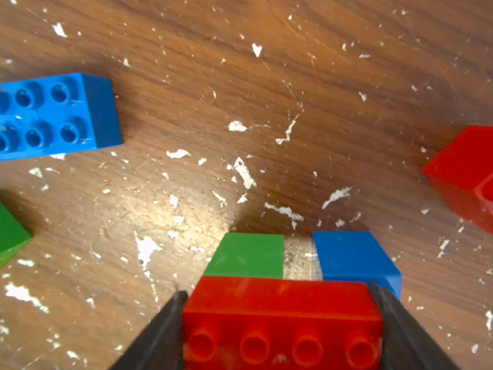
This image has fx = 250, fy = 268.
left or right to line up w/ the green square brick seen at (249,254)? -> left
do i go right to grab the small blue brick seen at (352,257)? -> yes
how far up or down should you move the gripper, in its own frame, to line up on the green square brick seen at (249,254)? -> 0.1 in up
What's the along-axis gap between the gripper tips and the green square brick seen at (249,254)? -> roughly 0.8 in
